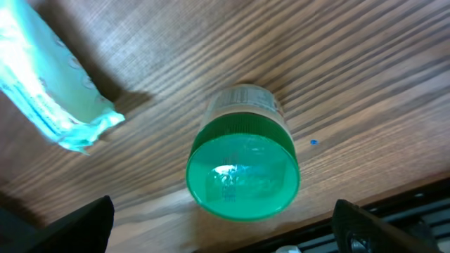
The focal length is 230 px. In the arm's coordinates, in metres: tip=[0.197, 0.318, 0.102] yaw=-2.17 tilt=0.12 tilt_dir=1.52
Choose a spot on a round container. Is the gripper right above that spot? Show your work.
Round container: pixel (242, 172)
Spot straight below the gripper: (229, 161)
Offset right in the picture ≈ 0.007 m
Offset up in the picture ≈ -0.007 m
Picture right, in the arm's axes = (cos(yaw), sin(yaw)) = (cos(-2.17), sin(-2.17)) = (-0.564, -0.826)
Picture up, in the arm's axes = (-sin(yaw), cos(yaw)) = (0.826, -0.564)
Move = offset right · picture right + offset up · picture up = 0.007 · (-0.564, -0.826) + (-0.007) · (0.826, -0.564) = (-0.010, -0.002) m
New position = tip + move = (0.197, 0.318) + (-0.010, -0.002) = (0.187, 0.316) m
Distance to move = √((-0.010)² + (-0.002)²) = 0.010 m
Lined up (within 0.02 m)? 0.010 < 0.02, so yes
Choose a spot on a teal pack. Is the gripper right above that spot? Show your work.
Teal pack: pixel (47, 85)
Spot straight below the gripper: (229, 161)
Offset right in the picture ≈ -0.138 m
Offset up in the picture ≈ 0.023 m
Picture right, in the arm's axes = (cos(yaw), sin(yaw)) = (cos(-2.17), sin(-2.17)) = (-0.564, -0.826)
Picture up, in the arm's axes = (-sin(yaw), cos(yaw)) = (0.826, -0.564)
Move = offset right · picture right + offset up · picture up = -0.138 · (-0.564, -0.826) + 0.023 · (0.826, -0.564) = (0.097, 0.101) m
New position = tip + move = (0.197, 0.318) + (0.097, 0.101) = (0.294, 0.419) m
Distance to move = √(0.097² + 0.101²) = 0.140 m
Lined up (within 0.02 m)? 0.140 ≥ 0.02, so no
